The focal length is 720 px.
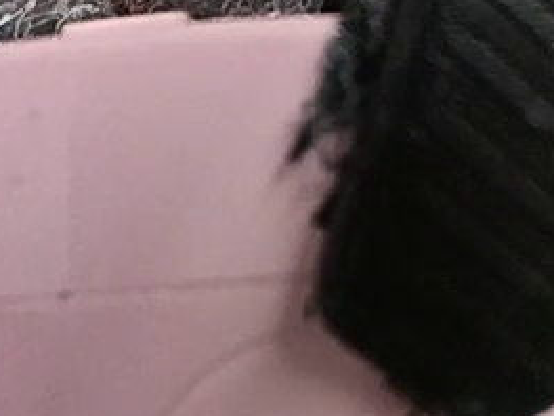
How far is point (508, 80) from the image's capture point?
3.5 centimetres

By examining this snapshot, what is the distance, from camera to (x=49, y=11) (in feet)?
1.67

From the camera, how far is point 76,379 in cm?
4.4

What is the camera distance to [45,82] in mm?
40

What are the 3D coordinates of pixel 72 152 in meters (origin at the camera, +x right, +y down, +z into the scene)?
(-0.012, -0.003, 0.041)

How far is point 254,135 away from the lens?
0.04m

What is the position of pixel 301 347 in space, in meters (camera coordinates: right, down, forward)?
(0.001, 0.009, 0.044)

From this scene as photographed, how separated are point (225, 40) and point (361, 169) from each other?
0.035ft

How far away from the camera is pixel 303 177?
4.2 cm

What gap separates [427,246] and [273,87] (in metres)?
0.01

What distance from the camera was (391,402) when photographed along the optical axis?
4.5 cm

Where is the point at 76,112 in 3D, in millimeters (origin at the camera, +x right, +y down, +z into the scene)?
(-11, -6, 40)

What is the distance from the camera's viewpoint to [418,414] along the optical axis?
45 millimetres

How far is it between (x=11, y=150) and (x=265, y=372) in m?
0.02

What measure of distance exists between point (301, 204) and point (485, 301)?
0.039ft

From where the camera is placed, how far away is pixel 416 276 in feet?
0.13
